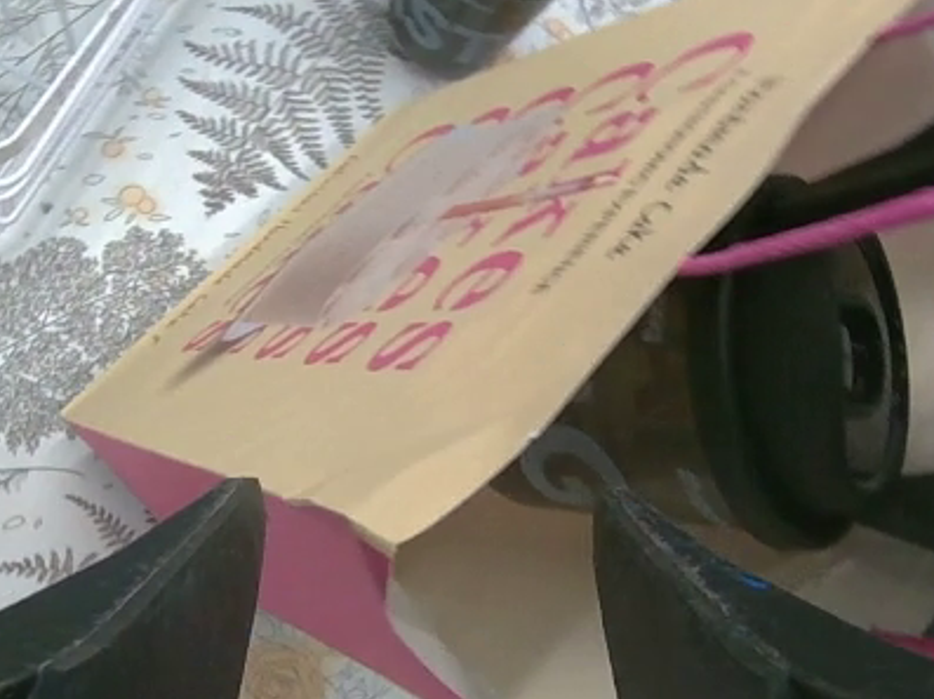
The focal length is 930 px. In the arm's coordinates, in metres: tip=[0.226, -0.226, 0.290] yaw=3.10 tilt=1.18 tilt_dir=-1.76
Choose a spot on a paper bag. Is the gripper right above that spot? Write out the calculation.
Paper bag: at (375, 417)
Going straight down, the gripper lands at: (424, 503)
Error right in the picture ~ -0.002 m
Error up in the picture ~ 0.020 m
Picture right, in the arm's axes = (cos(yaw), sin(yaw)) = (cos(3.10), sin(3.10)) = (-0.999, 0.042)
Picture up, in the arm's axes = (-sin(yaw), cos(yaw)) = (-0.042, -0.999)
Move = error right * picture right + error up * picture up = -0.002 * (-0.999, 0.042) + 0.020 * (-0.042, -0.999) = (0.001, -0.020) m
Target = tip + move = (0.226, -0.226) + (0.001, -0.020) = (0.227, -0.246) m
Distance to move = sqrt(0.001**2 + (-0.020)**2) = 0.02002 m
Lined up (within 0.02 m)? 0.02002 >= 0.02, so no
